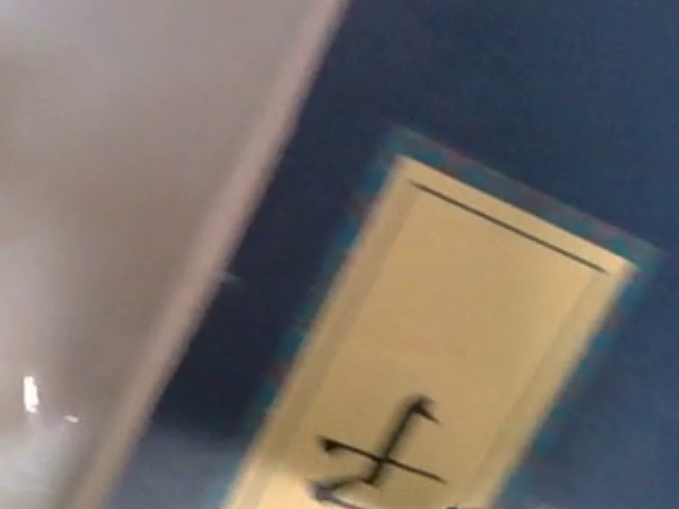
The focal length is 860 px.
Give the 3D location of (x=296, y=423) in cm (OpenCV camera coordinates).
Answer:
(-0.6, 2.3, 11.5)

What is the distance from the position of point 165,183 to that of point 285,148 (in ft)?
0.049

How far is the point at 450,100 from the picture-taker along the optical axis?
105 mm

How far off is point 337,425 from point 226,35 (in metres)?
0.053

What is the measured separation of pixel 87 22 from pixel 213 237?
2.9cm

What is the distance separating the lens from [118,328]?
104 mm

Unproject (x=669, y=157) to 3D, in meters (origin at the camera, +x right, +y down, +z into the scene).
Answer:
(0.041, -0.012, 0.115)

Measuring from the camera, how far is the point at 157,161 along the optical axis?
9.9 centimetres

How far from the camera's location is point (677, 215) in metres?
0.118

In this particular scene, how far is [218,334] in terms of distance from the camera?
0.354 ft

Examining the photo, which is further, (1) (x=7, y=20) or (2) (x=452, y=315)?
(2) (x=452, y=315)

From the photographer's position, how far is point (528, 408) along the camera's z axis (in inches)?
4.83

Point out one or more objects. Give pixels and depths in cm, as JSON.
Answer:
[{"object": "cream title label", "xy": [398, 449], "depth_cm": 12.0}]

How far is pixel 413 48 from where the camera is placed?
102 millimetres

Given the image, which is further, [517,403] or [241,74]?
[517,403]

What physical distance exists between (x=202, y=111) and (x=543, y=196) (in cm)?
4.5

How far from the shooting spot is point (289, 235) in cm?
10.6
